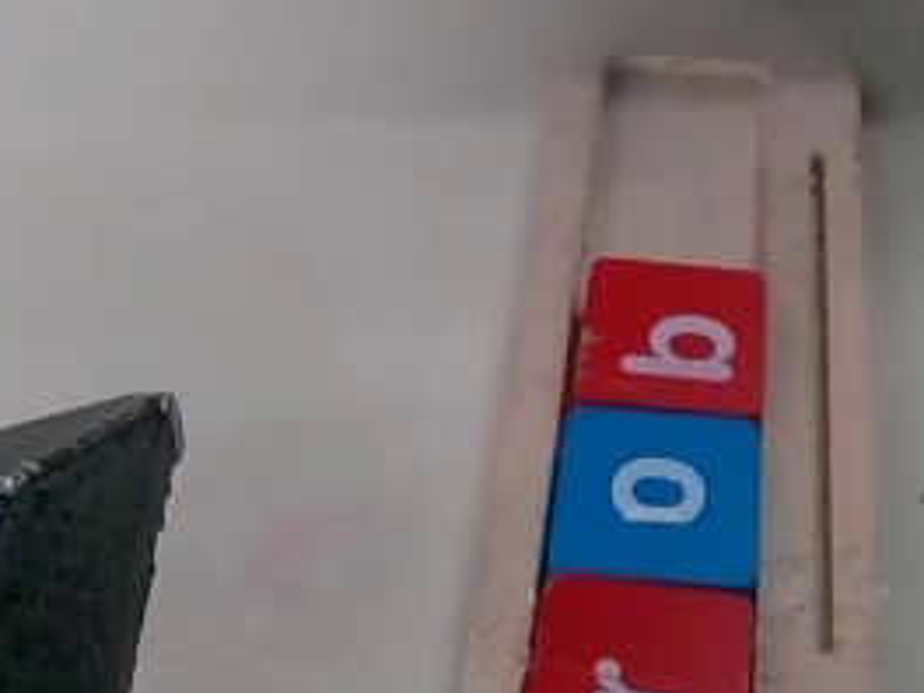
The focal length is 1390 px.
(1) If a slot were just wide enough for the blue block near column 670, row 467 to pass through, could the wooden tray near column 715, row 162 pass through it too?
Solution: no
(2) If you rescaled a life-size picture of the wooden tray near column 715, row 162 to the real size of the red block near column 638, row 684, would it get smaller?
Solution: yes
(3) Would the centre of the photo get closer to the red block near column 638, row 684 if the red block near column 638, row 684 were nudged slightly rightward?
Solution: no
